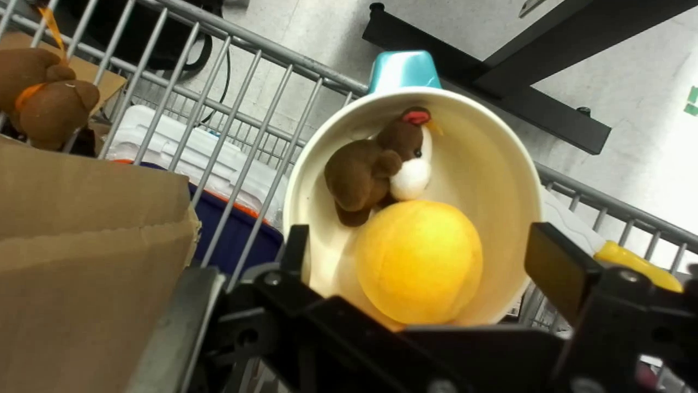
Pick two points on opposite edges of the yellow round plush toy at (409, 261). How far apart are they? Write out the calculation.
Actual span ≈ 6.3 cm
Opposite edges: (355, 263), (483, 260)
Span in the image = sqrt((483 - 355)^2 + (263 - 260)^2) = 128 px
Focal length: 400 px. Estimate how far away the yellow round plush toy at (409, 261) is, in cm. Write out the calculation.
Depth = focal length * actual span / span in the image = 400 * 6.3 / 128 = 19.7 cm
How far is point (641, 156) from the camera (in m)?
1.019
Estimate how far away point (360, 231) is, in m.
0.224
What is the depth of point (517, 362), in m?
0.087
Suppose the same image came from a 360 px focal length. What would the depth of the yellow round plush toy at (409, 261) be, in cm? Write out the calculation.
Depth = focal length * actual span / span in the image = 360 * 6.3 / 128 = 17.7 cm
